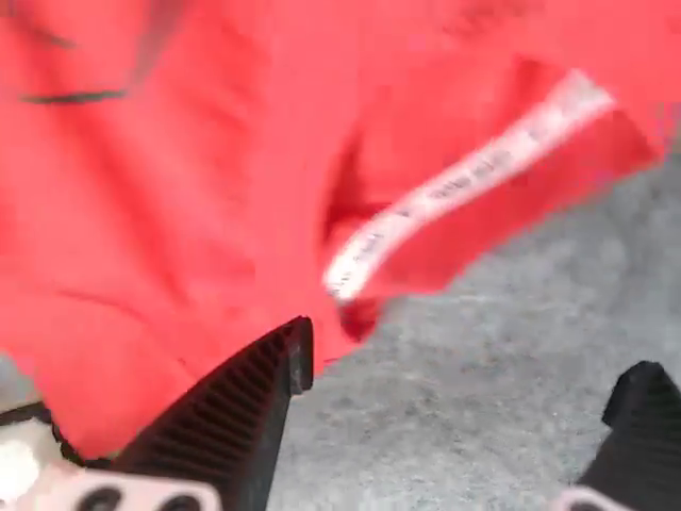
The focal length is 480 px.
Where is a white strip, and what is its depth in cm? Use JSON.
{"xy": [468, 186], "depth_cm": 15.1}
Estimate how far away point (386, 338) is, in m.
0.188
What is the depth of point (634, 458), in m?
0.081
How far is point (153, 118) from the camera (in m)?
0.158
